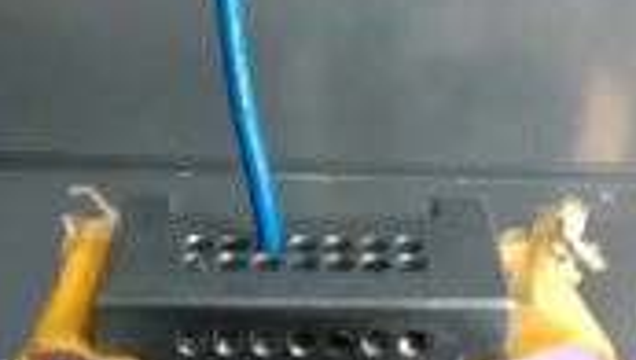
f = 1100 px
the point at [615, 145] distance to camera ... 0.226 m
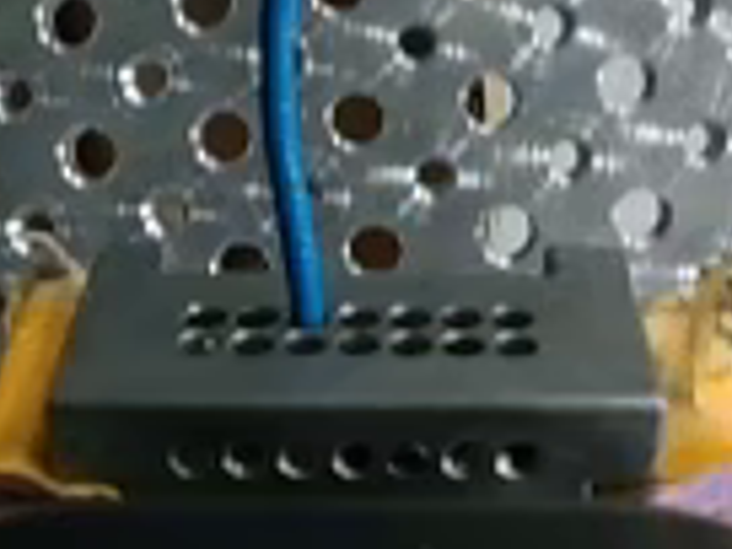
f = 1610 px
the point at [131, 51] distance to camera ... 0.239 m
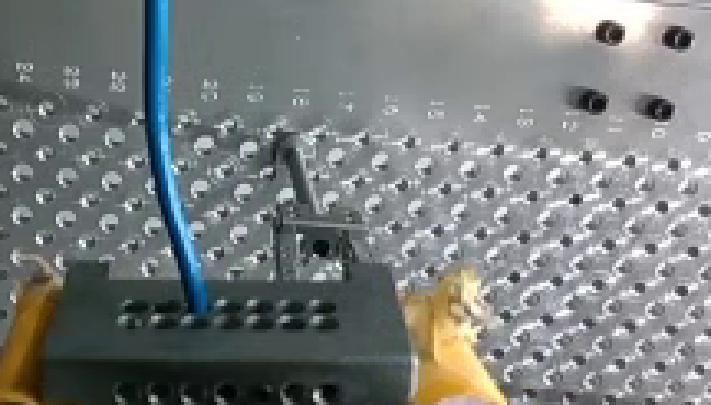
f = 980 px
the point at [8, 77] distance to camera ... 0.413 m
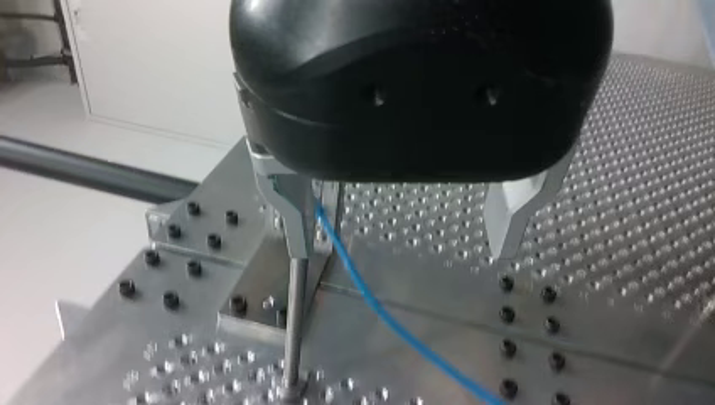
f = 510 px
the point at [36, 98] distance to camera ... 1.915 m
